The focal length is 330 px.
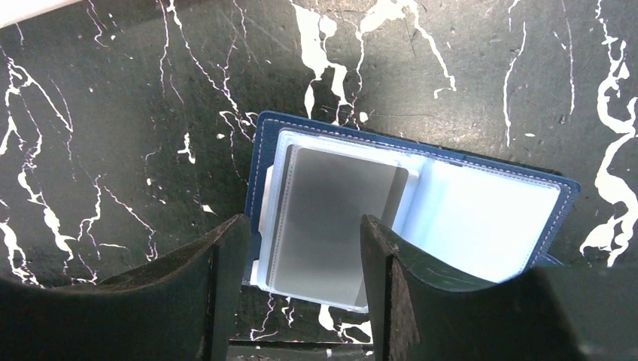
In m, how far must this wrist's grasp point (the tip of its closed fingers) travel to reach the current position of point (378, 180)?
0.042

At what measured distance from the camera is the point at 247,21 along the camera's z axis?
0.145m

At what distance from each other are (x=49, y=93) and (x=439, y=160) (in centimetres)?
19.7

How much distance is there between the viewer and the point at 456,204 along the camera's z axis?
158 mm

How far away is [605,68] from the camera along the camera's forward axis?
0.141 meters

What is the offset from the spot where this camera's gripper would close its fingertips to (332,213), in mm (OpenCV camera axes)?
(14, -3, 15)

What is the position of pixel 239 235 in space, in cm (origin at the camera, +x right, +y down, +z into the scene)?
(-3.2, 2.1, 13.2)

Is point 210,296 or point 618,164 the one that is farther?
point 618,164

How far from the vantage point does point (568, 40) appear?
0.455 ft

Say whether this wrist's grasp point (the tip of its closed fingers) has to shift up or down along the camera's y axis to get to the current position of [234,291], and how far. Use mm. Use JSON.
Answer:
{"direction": "down", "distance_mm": 23}

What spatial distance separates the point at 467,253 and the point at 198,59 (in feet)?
0.534

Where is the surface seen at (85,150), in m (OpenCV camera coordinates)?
(-0.126, -0.018, 0.174)

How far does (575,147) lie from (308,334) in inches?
7.15

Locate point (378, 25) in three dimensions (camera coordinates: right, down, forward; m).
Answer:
(0.026, -0.069, 0.142)

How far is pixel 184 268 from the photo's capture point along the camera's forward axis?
0.273 ft

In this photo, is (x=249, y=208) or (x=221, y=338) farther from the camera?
(x=249, y=208)

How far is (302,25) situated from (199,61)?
5.1 cm

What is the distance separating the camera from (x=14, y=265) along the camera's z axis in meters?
0.207

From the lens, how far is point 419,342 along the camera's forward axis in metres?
0.066

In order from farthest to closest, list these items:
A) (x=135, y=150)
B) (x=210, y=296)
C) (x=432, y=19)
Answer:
1. (x=135, y=150)
2. (x=432, y=19)
3. (x=210, y=296)

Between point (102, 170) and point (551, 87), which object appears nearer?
point (551, 87)

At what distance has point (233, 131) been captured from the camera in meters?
0.164

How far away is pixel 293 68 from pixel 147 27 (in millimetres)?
70

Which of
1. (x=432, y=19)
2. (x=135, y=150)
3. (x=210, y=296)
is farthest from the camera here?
(x=135, y=150)

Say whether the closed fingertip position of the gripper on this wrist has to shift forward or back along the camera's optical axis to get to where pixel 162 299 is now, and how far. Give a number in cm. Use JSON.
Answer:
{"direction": "back", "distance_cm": 8.3}

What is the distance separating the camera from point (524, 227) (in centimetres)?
15.8
